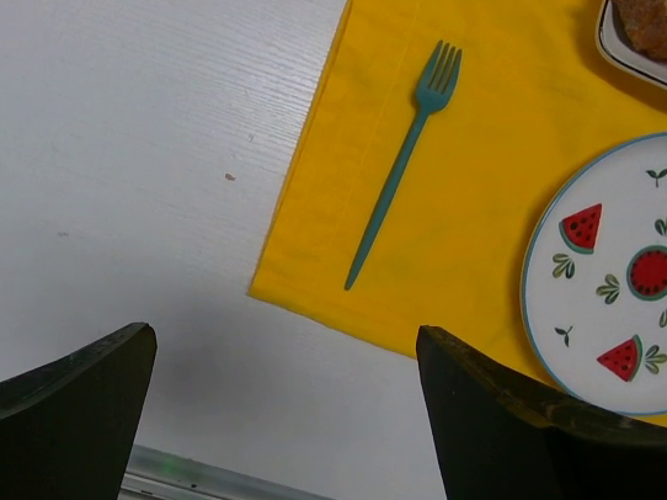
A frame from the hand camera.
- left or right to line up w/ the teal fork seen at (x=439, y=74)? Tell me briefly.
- Right!
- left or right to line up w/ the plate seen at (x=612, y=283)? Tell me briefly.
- Right!
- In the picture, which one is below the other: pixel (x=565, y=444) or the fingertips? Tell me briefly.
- In the picture, pixel (x=565, y=444) is below the fingertips.
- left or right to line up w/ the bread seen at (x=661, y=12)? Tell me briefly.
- Right!
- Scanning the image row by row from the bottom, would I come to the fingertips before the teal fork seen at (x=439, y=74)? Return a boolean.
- True.
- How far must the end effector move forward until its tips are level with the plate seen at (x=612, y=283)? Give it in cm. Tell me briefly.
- About 14.2 centimetres along the axis.
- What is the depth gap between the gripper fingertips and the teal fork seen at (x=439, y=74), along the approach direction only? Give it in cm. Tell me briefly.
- 22.5 centimetres more.
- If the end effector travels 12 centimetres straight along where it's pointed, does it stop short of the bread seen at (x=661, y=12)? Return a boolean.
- true
